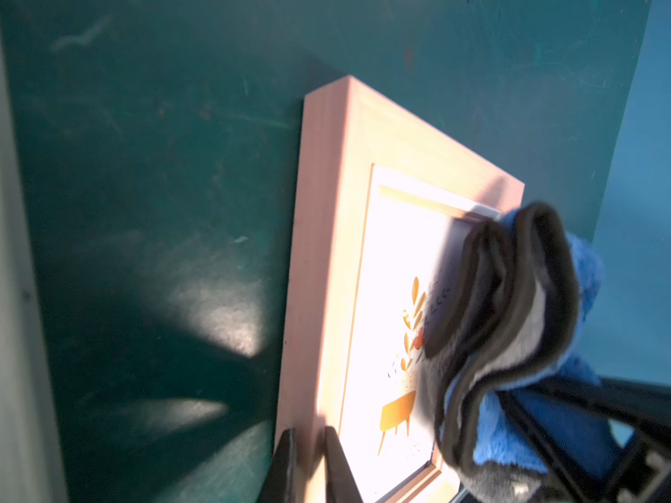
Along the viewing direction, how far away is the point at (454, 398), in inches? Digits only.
5.2
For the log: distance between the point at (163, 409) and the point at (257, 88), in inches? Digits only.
3.5
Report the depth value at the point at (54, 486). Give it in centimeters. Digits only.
6.0
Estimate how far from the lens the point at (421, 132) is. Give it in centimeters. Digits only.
9.8
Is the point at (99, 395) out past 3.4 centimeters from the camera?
Yes.
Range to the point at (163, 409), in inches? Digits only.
2.9
